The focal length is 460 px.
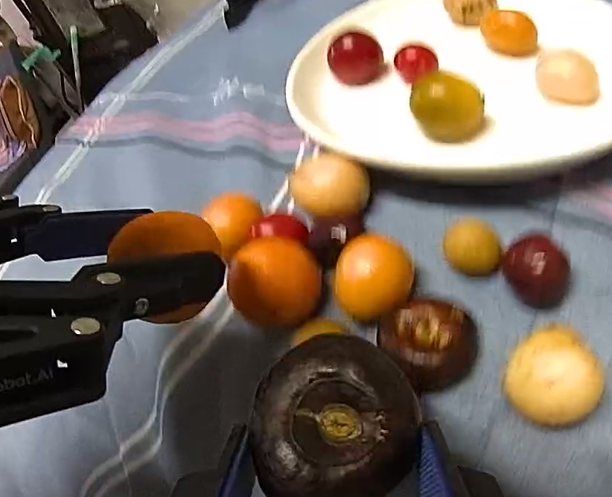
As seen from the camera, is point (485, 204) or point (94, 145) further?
point (94, 145)

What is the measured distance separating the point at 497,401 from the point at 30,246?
19.2 centimetres

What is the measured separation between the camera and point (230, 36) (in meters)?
0.51

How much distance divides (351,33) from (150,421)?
282 millimetres

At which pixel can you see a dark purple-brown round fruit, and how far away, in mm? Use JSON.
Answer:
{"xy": [334, 424], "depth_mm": 103}

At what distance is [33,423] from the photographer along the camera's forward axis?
247mm

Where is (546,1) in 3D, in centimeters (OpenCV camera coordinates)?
(18.6, -21.1, 29.6)

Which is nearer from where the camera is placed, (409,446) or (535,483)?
(409,446)

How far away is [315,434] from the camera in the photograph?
0.10 metres

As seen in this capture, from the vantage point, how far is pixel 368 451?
98 millimetres

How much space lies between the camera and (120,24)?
1.40m

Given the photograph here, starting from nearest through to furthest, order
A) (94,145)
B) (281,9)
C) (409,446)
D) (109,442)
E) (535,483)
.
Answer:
(409,446) < (535,483) < (109,442) < (94,145) < (281,9)

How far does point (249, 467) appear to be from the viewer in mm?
103

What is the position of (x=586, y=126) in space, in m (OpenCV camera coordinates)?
(0.159, -0.077, 0.223)

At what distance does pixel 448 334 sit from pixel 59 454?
0.23m

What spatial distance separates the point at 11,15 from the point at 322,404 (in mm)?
2335

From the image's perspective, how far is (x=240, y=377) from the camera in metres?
0.22

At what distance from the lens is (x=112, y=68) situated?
160.3cm
